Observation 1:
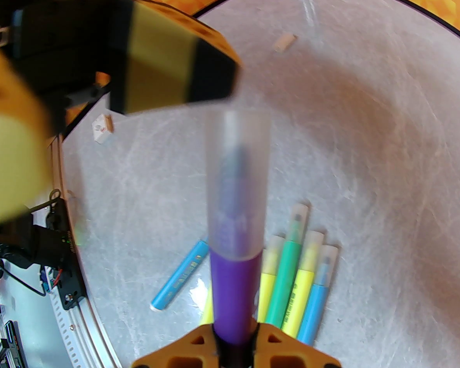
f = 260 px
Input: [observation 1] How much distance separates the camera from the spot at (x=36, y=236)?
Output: About 30.0 cm from the camera.
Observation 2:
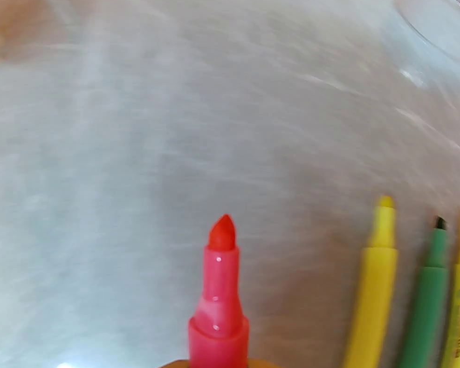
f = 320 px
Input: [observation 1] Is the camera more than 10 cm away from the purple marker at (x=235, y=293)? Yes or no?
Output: No
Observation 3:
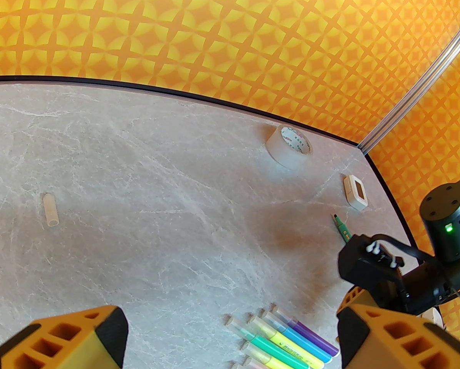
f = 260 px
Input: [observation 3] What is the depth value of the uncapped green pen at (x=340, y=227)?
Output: It's about 47.2 cm away.
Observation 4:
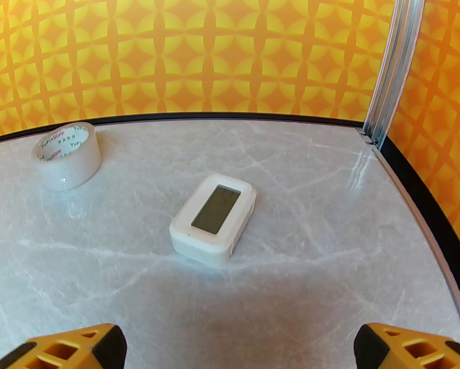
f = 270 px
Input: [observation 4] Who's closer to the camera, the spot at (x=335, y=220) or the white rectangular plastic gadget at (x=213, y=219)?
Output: The white rectangular plastic gadget at (x=213, y=219), it seems.
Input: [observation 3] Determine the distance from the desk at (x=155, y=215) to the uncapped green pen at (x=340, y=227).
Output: Just about 35.2 cm.
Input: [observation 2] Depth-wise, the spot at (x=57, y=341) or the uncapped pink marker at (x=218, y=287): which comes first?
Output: Looks like the uncapped pink marker at (x=218, y=287).
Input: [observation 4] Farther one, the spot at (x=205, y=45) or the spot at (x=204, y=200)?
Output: My answer is the spot at (x=205, y=45).
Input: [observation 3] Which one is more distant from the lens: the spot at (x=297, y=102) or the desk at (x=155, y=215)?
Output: I'd go with the spot at (x=297, y=102).
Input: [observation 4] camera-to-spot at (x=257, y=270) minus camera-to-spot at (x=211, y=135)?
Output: Estimated -15.7 cm.
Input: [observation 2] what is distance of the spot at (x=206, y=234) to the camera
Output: Looks like 14.4 cm.
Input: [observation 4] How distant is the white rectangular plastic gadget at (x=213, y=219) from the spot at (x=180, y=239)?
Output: My estimate is 3.4 cm.
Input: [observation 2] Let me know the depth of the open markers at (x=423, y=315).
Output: 11.3 cm or so.
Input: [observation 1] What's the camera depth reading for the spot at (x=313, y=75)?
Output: That's 30.2 cm.
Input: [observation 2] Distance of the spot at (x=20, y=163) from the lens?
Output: Looks like 16.4 cm.
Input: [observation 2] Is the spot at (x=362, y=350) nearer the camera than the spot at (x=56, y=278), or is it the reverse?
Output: The spot at (x=362, y=350), by the look of it.
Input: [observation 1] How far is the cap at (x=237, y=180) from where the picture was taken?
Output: Maybe 5.8 cm.
